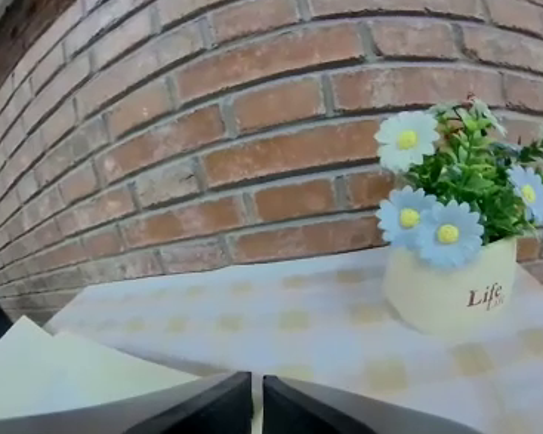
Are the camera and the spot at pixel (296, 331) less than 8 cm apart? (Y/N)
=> N.
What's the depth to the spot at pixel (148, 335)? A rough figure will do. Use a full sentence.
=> The spot at pixel (148, 335) has a depth from the camera of 23 cm.
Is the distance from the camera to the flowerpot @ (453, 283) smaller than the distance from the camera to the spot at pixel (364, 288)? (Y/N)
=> Y.
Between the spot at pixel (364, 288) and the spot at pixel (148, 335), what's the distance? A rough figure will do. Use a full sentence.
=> The direct distance between the spot at pixel (364, 288) and the spot at pixel (148, 335) works out to 27 cm.
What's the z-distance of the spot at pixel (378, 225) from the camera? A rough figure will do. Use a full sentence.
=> In this image, the depth of the spot at pixel (378, 225) is roughly 29 cm.
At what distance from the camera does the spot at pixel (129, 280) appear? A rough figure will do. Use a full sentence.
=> The camera is separated from the spot at pixel (129, 280) by 38 cm.
